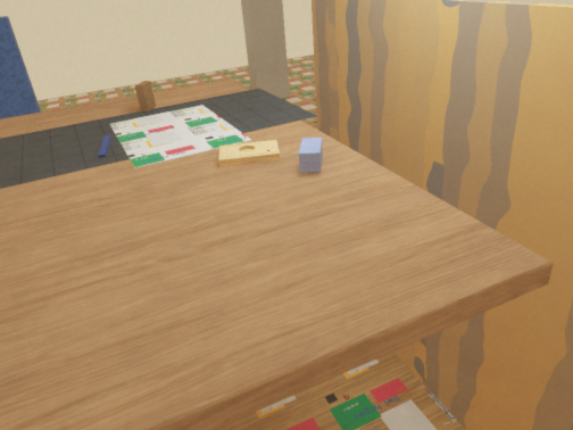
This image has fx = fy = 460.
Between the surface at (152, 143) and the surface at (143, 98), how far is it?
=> Roughly 23.8 cm
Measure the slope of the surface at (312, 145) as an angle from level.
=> Roughly 0 degrees
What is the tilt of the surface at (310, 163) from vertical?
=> Roughly 0 degrees
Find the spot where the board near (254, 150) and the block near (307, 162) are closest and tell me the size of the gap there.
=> Roughly 3.6 cm
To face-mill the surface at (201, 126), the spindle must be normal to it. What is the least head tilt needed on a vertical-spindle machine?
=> Roughly 0 degrees
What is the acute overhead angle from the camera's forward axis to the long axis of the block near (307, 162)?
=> Roughly 9 degrees
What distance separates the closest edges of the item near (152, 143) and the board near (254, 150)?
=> Roughly 2.5 cm
